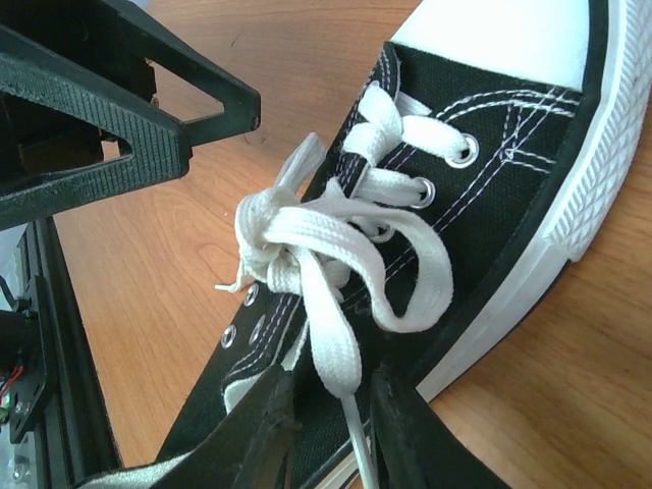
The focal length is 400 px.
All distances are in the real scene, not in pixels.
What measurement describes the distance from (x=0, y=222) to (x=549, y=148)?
0.519 feet

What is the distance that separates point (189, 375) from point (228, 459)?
0.18 m

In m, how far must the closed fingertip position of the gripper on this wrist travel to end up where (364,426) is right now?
0.02

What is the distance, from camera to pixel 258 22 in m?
0.30

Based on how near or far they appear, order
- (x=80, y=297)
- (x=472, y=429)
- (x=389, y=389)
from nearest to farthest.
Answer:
1. (x=389, y=389)
2. (x=472, y=429)
3. (x=80, y=297)

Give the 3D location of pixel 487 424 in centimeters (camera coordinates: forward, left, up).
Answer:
(11.5, -4.7, -5.2)

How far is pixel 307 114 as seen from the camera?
0.22m

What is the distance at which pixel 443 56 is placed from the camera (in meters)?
0.12

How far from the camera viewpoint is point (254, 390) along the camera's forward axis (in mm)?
75

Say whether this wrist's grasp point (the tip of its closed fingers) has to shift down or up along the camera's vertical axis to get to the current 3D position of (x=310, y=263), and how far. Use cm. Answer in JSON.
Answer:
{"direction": "up", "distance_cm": 2.9}

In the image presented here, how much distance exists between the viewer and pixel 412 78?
124 millimetres

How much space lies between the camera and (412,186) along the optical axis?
4.52 inches

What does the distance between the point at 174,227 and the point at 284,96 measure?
0.12m

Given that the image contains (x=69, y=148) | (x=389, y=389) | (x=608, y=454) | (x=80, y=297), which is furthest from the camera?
(x=80, y=297)

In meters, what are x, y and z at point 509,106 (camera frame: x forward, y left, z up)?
(0.103, -0.048, 0.036)

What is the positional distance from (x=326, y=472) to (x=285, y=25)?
10.57 inches

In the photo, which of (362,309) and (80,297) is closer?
(362,309)

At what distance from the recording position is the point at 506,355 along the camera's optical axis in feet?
0.39

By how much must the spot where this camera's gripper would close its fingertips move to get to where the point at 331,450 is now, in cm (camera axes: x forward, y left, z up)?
(1.8, 0.0, -2.5)

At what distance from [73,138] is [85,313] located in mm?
230

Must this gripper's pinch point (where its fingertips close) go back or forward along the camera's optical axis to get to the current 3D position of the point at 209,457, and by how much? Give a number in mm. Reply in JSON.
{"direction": "back", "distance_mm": 41}

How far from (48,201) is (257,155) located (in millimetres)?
136

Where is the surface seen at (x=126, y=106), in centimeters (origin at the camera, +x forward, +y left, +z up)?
(10.6, 5.4, 3.7)

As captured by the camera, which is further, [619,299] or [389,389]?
[619,299]

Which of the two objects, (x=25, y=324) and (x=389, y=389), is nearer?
(x=389, y=389)

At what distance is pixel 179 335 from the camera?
0.23m

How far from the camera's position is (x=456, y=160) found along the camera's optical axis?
0.363ft
